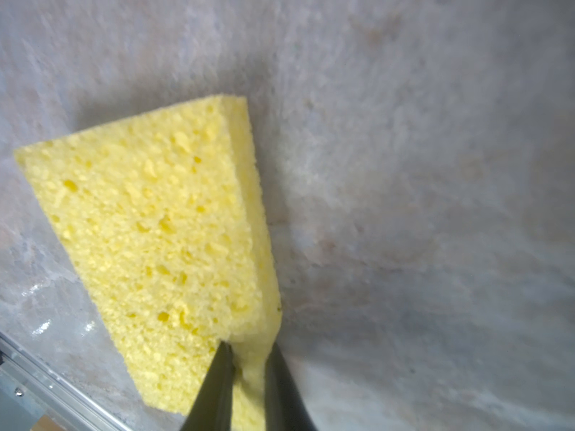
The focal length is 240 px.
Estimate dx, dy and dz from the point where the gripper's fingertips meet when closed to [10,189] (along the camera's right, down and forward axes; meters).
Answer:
(-0.124, -0.063, 0.009)

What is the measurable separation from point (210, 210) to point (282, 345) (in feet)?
0.210

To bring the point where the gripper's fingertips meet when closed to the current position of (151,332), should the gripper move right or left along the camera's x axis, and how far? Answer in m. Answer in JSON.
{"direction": "left", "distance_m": 0.037}

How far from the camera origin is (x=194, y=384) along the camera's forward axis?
0.095m

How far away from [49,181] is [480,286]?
0.422 feet

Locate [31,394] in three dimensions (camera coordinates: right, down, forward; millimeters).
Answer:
(-260, 172, 206)

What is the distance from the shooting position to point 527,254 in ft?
0.220

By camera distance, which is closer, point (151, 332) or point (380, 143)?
point (380, 143)

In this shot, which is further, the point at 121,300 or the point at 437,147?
the point at 121,300

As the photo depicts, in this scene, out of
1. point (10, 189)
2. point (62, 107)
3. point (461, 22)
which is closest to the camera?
point (461, 22)

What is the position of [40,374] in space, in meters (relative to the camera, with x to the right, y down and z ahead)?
(-0.222, 0.135, 0.184)

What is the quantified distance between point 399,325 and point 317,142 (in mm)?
59

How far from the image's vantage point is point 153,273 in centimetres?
7.4

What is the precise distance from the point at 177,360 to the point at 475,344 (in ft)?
0.327

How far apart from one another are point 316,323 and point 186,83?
0.085 m

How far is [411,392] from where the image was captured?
0.091m

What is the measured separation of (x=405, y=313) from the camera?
8.0 centimetres

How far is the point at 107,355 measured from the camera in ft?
0.456

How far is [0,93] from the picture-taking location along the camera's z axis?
8.1 centimetres

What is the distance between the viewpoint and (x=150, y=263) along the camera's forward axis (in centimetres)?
7.3

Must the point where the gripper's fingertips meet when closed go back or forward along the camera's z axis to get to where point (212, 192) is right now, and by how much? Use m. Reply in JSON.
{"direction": "back", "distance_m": 0.033}

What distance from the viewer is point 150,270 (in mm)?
74

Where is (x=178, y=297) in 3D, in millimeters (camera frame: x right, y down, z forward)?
(-37, 26, 77)

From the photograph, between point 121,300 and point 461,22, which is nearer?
point 461,22

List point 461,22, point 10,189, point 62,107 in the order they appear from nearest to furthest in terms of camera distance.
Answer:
point 461,22
point 62,107
point 10,189

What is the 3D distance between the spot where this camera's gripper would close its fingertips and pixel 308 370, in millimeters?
26

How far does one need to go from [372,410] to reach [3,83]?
18.9 centimetres
